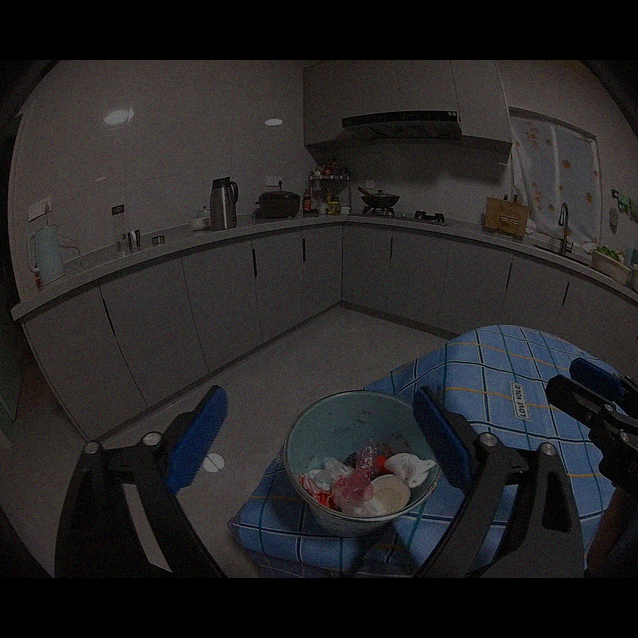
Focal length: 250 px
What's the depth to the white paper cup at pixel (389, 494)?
28 centimeters
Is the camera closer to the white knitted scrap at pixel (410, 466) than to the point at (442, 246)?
yes
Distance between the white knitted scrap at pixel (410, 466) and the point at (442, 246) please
146 centimeters
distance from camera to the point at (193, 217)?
140 centimeters
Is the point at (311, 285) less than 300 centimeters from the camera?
yes
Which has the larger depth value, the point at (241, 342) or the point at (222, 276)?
the point at (241, 342)
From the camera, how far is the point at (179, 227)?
134 centimeters
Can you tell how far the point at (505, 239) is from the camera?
120 centimeters
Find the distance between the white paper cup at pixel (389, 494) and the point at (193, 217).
176 centimeters
